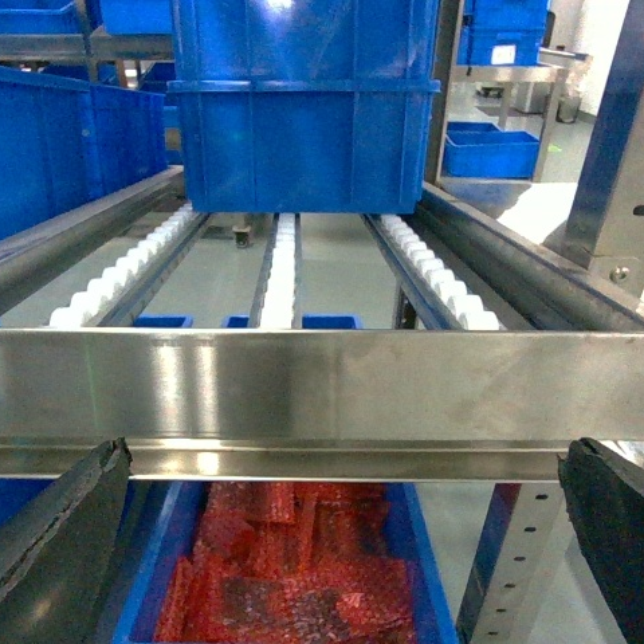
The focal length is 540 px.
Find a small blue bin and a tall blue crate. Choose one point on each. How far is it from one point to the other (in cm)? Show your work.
Small blue bin: at (169, 544), depth: about 70.2 cm
Tall blue crate: at (291, 90), depth: about 67.6 cm
Gap in the image plane: about 60.3 cm
Depth gap = 70.2 - 67.6 = 2.6 cm
Straight-line distance = sqrt(gap in the image plane^2 + depth gap^2) = sqrt(60.3^2 + 2.6^2) = 60.4 cm
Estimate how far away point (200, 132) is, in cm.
71.1
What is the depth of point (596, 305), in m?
0.352
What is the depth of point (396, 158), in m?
0.711
